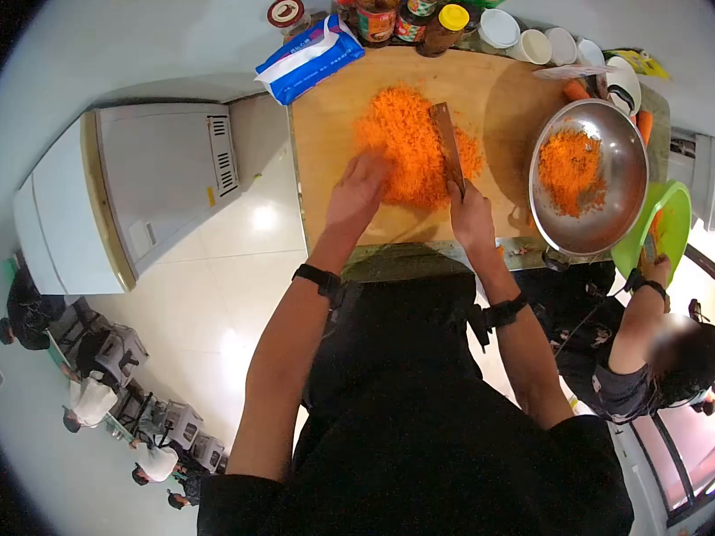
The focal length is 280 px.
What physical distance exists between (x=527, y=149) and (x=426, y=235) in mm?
303

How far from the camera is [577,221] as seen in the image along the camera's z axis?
51.5 centimetres

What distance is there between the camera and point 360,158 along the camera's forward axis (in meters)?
0.443

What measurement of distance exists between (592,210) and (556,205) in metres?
0.119

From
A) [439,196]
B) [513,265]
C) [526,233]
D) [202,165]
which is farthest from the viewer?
[202,165]

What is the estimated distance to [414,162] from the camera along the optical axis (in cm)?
47.7

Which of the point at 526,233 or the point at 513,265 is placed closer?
the point at 526,233

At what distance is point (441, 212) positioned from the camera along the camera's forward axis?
1.776ft

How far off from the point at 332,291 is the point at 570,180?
589mm

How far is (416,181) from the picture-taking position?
19.48 inches

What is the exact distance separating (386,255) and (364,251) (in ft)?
0.169

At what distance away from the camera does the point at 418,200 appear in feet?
1.723

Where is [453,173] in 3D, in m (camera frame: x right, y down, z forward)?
(0.172, -0.171, 0.455)

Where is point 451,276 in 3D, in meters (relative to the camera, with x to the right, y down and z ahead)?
(0.218, 0.022, 0.611)

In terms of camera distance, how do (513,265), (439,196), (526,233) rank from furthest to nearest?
(513,265) → (526,233) → (439,196)

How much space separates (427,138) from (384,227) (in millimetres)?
207

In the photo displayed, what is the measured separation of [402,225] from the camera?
0.573m

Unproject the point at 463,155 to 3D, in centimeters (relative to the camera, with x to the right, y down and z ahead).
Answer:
(20.5, -21.9, 47.6)

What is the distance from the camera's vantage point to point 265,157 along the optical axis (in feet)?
3.975

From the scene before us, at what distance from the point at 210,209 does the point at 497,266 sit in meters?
1.015

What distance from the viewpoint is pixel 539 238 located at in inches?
22.62

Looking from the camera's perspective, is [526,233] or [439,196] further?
[526,233]
